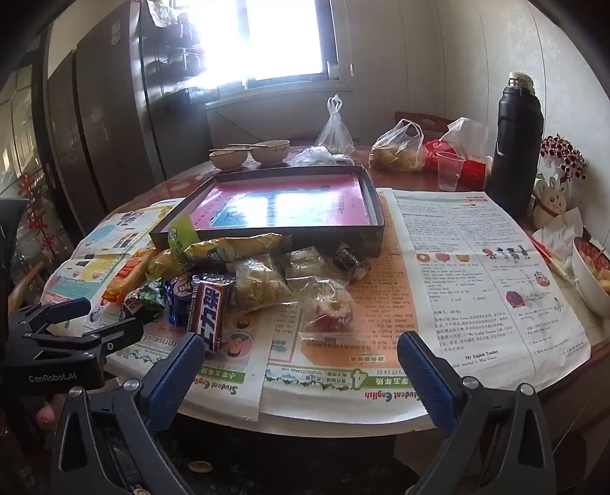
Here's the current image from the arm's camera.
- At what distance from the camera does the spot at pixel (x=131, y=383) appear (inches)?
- ~2.4in
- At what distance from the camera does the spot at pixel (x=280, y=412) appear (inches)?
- ~5.8in
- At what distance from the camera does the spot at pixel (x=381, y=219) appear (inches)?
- ~10.3in
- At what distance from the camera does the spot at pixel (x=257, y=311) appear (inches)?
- ~8.6in
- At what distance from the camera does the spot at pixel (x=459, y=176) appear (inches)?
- ~15.6in
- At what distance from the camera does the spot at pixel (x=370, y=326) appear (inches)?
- ~7.7in
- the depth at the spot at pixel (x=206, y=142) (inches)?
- ~45.7in
